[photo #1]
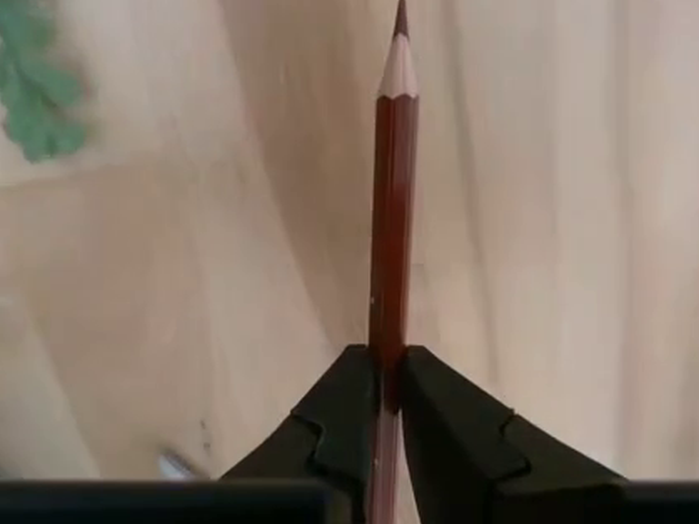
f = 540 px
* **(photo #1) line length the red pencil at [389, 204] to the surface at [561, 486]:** 47 mm
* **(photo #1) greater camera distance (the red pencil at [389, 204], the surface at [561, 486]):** the red pencil at [389, 204]
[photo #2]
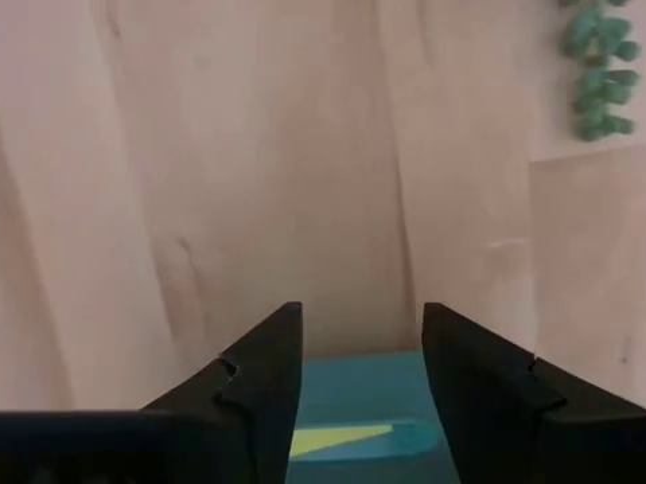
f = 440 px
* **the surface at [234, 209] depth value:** 155 mm
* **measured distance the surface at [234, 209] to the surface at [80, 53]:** 71 mm
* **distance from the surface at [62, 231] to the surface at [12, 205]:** 19 mm
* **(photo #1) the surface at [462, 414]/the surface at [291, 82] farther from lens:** the surface at [291, 82]
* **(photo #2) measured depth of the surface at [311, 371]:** 151 mm
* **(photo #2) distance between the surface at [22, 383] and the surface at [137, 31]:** 136 mm
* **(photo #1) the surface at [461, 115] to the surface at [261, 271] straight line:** 62 mm
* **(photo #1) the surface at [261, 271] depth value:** 139 mm
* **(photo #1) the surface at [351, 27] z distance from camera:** 121 mm
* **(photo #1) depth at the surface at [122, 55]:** 118 mm
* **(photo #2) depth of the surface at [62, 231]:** 154 mm
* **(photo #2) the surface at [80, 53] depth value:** 143 mm
